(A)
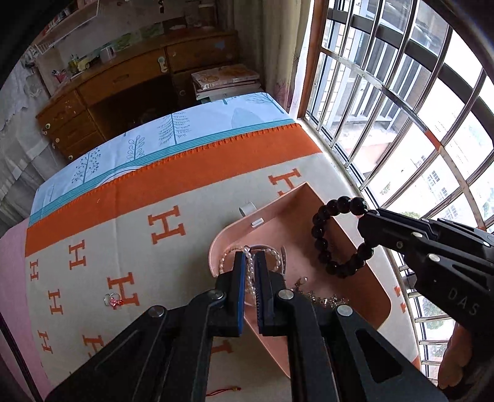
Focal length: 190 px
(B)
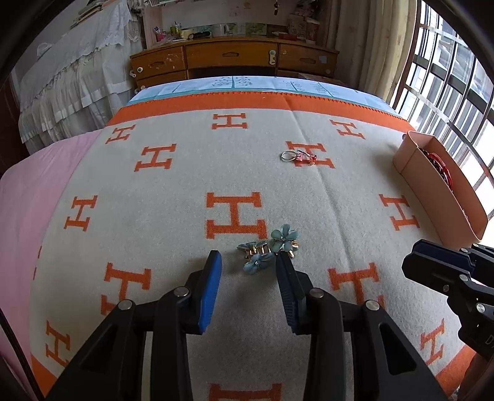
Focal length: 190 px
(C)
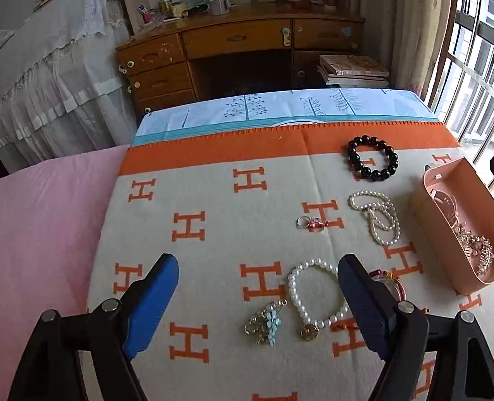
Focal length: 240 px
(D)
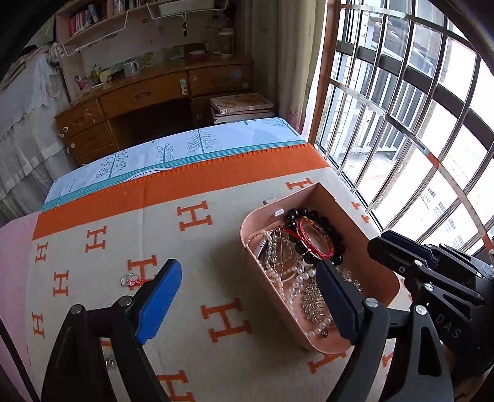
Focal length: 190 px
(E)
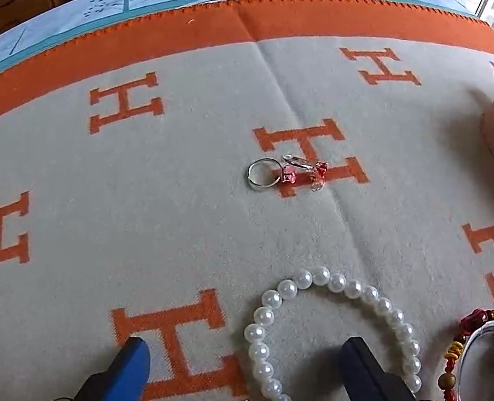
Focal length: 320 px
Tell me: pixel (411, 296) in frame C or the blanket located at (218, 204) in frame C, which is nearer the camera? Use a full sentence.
Between pixel (411, 296) in frame C and the blanket located at (218, 204) in frame C, the one more in the foreground is pixel (411, 296) in frame C.
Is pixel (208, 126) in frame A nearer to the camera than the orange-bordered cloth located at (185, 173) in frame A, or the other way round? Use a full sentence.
Comparing how far the orange-bordered cloth located at (185, 173) in frame A and pixel (208, 126) in frame A are from the camera, the nearer is the orange-bordered cloth located at (185, 173) in frame A.
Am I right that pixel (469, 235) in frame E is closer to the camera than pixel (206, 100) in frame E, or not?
yes
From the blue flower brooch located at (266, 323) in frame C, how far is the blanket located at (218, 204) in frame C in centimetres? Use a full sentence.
In the real scene, the blue flower brooch located at (266, 323) in frame C and the blanket located at (218, 204) in frame C are separated by 17.0 cm, point to point.
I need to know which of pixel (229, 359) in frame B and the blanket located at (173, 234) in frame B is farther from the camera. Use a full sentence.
Given pixel (229, 359) in frame B and the blanket located at (173, 234) in frame B, the farther one from the lens is the blanket located at (173, 234) in frame B.
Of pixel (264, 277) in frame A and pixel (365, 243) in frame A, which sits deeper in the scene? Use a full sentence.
Measured from the camera, the farther of pixel (264, 277) in frame A and pixel (365, 243) in frame A is pixel (365, 243) in frame A.
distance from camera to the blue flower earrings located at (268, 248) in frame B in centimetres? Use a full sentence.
The blue flower earrings located at (268, 248) in frame B is at a depth of 13.3 cm.
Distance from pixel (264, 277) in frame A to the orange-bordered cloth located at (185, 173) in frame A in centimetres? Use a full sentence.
As the crow flies, the orange-bordered cloth located at (185, 173) in frame A to pixel (264, 277) in frame A is 21.7 cm.
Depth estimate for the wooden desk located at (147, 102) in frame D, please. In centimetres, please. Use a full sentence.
The scene depth at the wooden desk located at (147, 102) in frame D is 82.4 cm.
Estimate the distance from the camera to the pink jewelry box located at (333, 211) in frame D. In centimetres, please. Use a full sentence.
Along the camera's viewing axis, the pink jewelry box located at (333, 211) in frame D is 23.5 cm out.
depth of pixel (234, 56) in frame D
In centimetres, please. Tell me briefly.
The depth of pixel (234, 56) in frame D is 92.0 cm.
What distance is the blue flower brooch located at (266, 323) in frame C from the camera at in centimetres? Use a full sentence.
Along the camera's viewing axis, the blue flower brooch located at (266, 323) in frame C is 21.1 cm out.
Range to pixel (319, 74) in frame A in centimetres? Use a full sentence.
Seen from the camera, pixel (319, 74) in frame A lies at a depth of 63.2 cm.
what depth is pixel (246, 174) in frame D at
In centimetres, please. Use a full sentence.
Along the camera's viewing axis, pixel (246, 174) in frame D is 32.3 cm out.
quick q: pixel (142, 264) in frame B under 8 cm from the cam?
no
